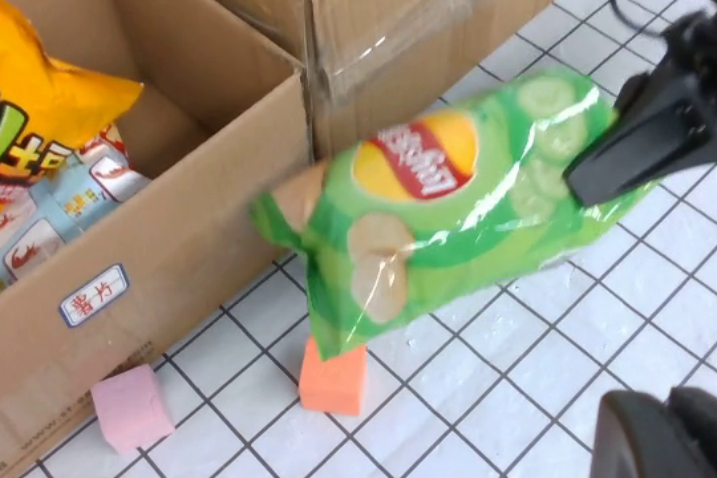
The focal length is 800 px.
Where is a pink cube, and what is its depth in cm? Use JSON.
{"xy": [129, 401], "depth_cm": 47.0}
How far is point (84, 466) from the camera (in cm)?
48.6
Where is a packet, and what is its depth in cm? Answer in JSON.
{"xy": [450, 205], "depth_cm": 40.2}
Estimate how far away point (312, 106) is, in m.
0.490
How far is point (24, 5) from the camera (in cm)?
53.6
